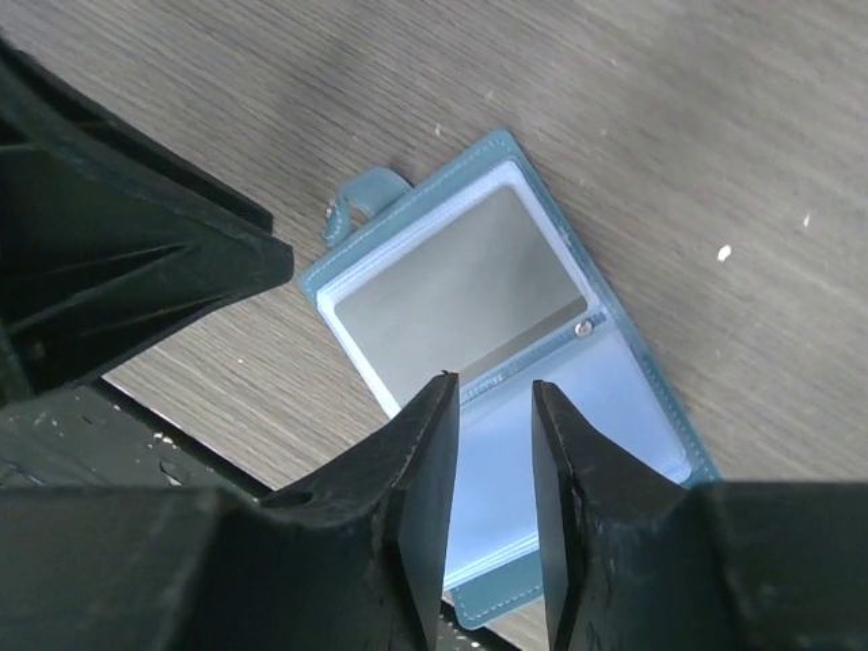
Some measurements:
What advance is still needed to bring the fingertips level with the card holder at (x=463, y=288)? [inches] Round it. 3in
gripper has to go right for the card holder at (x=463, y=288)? no
